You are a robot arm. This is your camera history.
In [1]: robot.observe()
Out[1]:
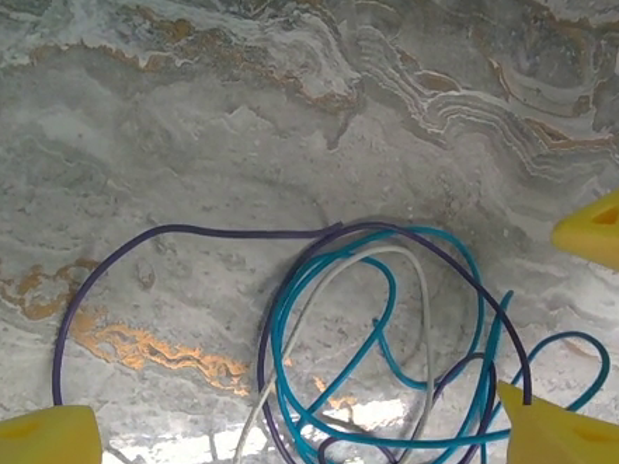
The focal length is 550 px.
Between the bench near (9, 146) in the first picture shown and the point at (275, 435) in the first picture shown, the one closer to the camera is the bench near (9, 146) in the first picture shown.
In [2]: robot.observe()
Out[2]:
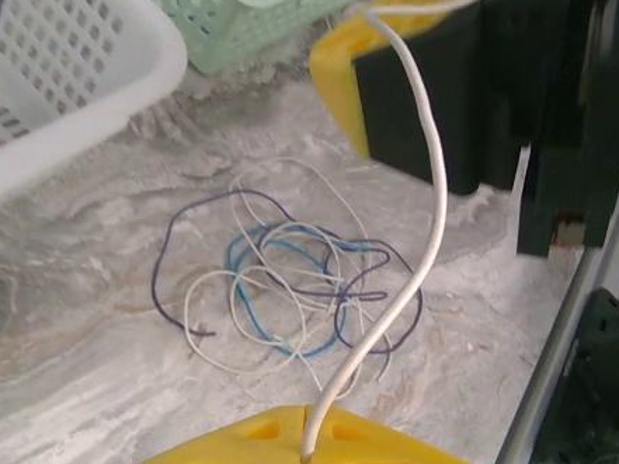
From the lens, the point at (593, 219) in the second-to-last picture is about 142 millimeters away.
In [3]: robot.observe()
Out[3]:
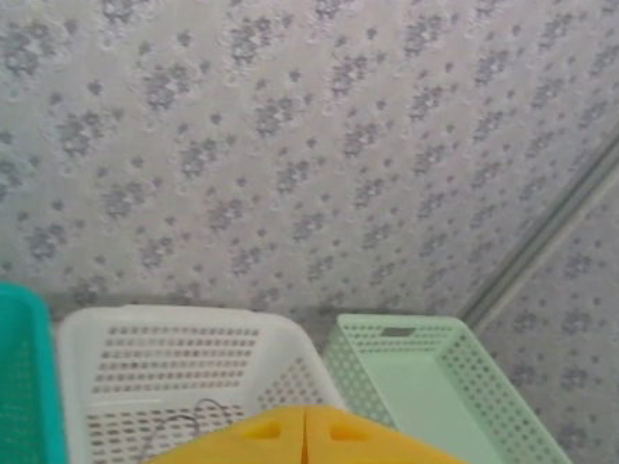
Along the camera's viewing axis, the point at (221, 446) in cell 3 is 74 millimeters out.
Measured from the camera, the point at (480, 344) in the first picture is 189 millimeters away.
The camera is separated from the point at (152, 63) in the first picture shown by 135 millimeters.
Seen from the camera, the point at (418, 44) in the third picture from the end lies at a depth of 168 millimeters.
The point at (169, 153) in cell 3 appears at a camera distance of 538 millimeters.
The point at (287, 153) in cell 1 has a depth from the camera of 152 millimeters.
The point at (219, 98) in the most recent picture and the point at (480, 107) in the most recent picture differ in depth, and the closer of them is the point at (219, 98) in the most recent picture.
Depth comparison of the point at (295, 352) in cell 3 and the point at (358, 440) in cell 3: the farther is the point at (295, 352) in cell 3.
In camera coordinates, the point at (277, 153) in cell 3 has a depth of 593 millimeters.
